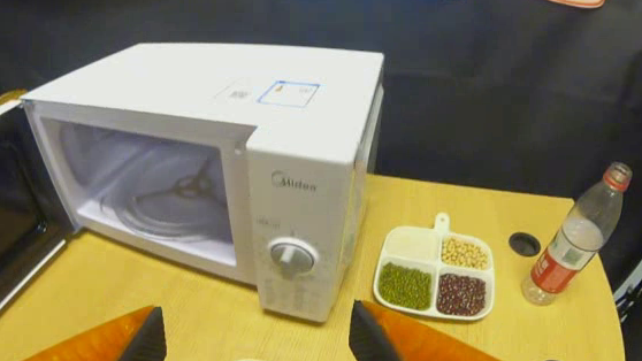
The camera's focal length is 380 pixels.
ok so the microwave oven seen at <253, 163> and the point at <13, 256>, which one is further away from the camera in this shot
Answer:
the point at <13, 256>
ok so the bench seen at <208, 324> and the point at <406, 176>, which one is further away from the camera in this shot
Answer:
the point at <406, 176>
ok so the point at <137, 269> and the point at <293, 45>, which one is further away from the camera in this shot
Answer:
the point at <293, 45>
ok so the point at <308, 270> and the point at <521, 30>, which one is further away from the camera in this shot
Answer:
the point at <521, 30>
